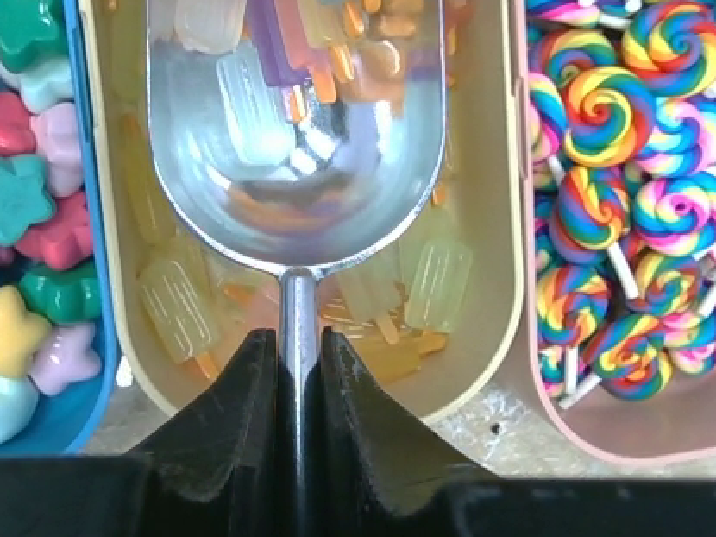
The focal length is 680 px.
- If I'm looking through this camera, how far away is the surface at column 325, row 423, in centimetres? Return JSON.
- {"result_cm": 11.3}
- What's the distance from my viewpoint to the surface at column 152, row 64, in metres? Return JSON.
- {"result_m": 0.125}
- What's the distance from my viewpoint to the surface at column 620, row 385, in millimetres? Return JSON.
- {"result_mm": 222}
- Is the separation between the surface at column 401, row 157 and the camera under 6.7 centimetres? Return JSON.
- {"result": false}
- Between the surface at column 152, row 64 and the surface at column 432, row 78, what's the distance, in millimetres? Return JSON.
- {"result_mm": 53}
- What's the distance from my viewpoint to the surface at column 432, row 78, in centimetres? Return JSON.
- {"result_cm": 13.1}
